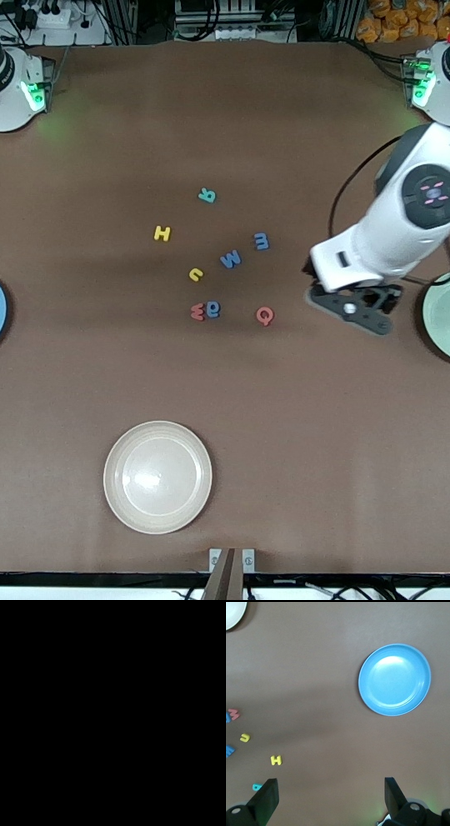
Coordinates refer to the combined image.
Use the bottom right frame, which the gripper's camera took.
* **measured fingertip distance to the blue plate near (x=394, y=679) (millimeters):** 415
